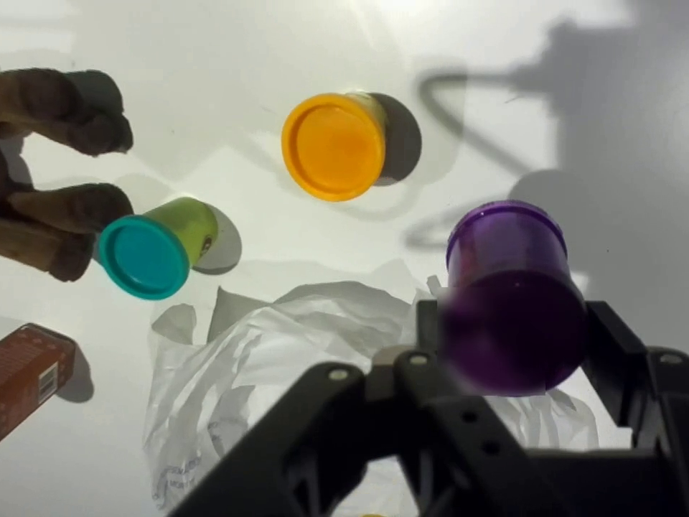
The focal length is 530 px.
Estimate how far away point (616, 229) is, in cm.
30.9
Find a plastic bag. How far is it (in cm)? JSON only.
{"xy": [222, 379], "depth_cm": 34.5}
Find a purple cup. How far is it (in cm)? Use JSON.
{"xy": [512, 313], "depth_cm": 14.6}
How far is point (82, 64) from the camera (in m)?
0.31
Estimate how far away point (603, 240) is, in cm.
31.3
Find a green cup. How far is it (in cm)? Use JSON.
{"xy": [155, 243], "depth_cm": 29.7}
